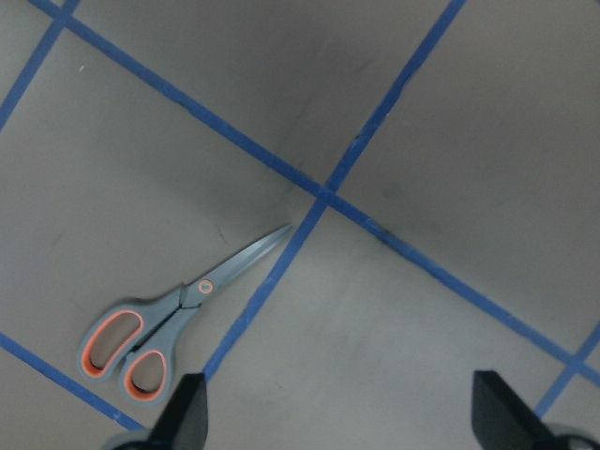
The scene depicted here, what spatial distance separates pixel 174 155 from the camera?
334 mm

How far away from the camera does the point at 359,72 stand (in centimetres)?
32.7

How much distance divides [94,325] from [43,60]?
20.7cm

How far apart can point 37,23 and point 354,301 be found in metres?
0.323

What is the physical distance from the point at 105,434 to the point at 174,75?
292 millimetres

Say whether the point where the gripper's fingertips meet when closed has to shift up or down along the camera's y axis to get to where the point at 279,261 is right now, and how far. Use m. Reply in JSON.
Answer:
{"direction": "up", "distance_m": 0.030}

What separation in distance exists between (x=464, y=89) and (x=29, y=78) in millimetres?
331

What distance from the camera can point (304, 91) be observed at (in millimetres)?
329

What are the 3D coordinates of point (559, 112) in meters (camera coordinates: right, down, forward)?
(0.193, -0.085, 0.328)

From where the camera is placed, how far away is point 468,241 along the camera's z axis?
1.105ft

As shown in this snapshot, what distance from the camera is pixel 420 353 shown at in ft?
1.130

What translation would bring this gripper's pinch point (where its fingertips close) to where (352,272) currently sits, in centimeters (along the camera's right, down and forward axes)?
(2.6, -2.1, 17.9)

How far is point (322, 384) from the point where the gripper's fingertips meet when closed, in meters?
0.200

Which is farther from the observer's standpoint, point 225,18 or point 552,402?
point 552,402

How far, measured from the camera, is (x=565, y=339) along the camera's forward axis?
34.2cm

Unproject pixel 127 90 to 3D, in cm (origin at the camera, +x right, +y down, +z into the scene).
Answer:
(-13.5, -10.2, 33.0)

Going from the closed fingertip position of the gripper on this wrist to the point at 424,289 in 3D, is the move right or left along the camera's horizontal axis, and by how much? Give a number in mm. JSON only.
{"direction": "right", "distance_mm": 82}

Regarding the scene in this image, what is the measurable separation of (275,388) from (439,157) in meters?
0.223

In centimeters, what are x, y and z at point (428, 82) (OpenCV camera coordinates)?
(9.4, -10.7, 32.8)

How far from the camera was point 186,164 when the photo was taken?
1.096 ft

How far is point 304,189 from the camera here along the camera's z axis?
0.335 meters

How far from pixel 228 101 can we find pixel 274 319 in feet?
0.566

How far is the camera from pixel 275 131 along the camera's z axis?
13.05 inches

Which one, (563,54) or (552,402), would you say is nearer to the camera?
(563,54)
